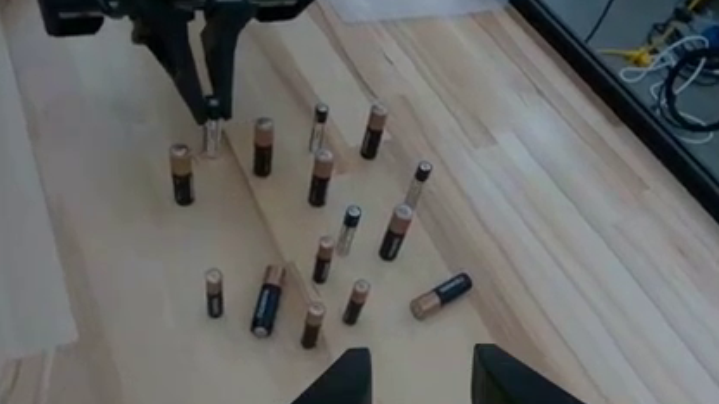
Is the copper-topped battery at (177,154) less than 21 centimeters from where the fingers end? No
